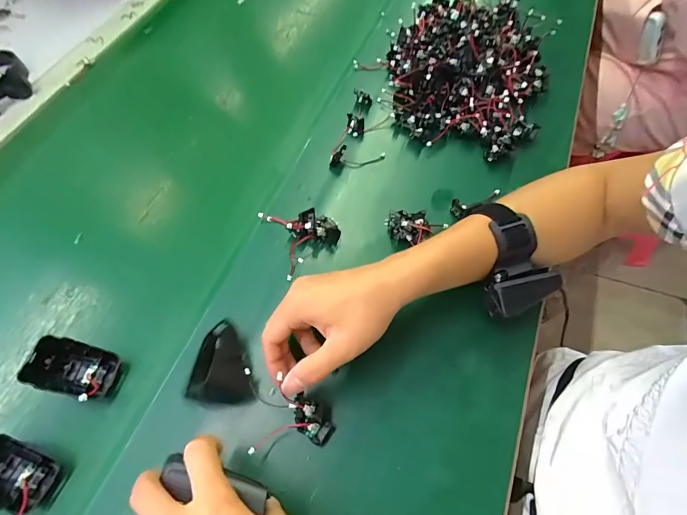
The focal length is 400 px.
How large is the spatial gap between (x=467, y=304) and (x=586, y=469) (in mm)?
167

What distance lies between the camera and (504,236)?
330mm

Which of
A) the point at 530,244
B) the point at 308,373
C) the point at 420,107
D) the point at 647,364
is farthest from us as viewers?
the point at 420,107

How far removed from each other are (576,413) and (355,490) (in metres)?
0.22

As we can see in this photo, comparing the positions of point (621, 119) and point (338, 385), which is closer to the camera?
point (338, 385)

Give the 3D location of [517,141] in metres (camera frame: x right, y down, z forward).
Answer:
(0.205, -0.137, 0.468)

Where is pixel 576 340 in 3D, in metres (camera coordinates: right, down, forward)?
(0.673, 0.239, 1.145)

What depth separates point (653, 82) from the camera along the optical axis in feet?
2.33

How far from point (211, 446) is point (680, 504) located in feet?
1.01

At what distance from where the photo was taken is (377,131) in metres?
0.50

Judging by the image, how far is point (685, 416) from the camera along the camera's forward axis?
0.25 metres

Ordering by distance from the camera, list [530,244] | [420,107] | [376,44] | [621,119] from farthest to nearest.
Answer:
[621,119] → [376,44] → [420,107] → [530,244]

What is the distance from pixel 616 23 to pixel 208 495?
1026mm

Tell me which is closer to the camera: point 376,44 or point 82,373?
point 82,373

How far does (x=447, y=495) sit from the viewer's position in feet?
1.04

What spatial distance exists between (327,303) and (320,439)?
114 mm

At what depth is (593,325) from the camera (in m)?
1.15

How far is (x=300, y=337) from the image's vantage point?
1.157 ft

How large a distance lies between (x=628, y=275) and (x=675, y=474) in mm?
1055

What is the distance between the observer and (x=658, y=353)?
379mm

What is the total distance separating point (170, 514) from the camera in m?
0.23

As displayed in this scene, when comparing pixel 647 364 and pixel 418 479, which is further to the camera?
pixel 647 364

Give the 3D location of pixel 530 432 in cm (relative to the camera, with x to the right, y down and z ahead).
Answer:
(19.0, 17.8, 40.1)
